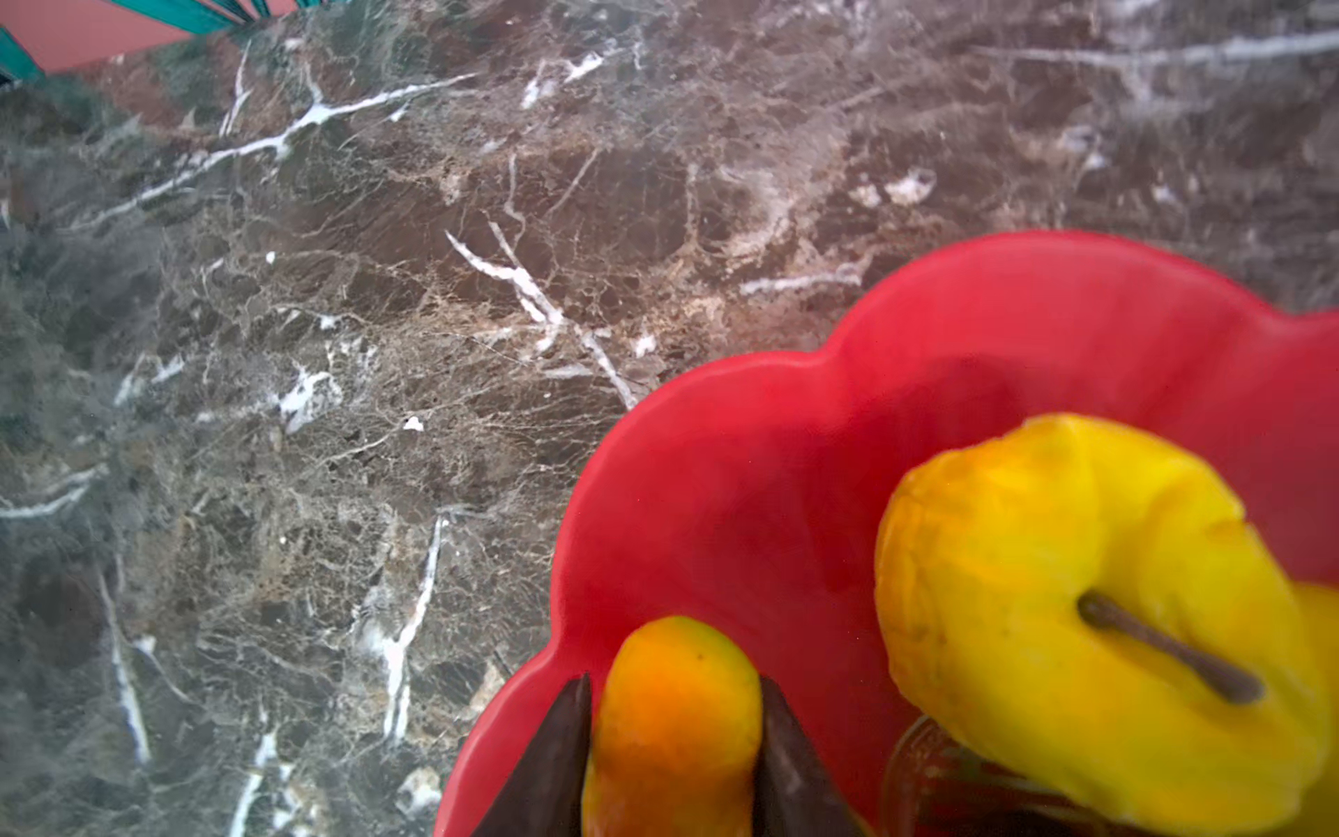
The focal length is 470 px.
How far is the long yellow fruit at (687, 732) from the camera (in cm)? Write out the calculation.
Real size: about 2.7 cm
Opposite edges: (595, 722), (760, 740)
Size in the image = sqrt((760 - 595)^2 + (740 - 722)^2) = 166 px
Depth = focal length * real size / size in the image = 470 * 2.7 / 166 = 7.6 cm
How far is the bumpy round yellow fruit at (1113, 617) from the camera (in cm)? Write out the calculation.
Real size: about 5.8 cm
Opposite edges: (1035, 779), (1193, 455)
Size in the image = sqrt((1193 - 1035)^2 + (779 - 455)^2) = 360 px
Depth = focal length * real size / size in the image = 470 * 5.8 / 360 = 7.6 cm
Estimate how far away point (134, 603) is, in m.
0.20
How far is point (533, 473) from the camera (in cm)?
17.5
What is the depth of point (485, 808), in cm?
10.3
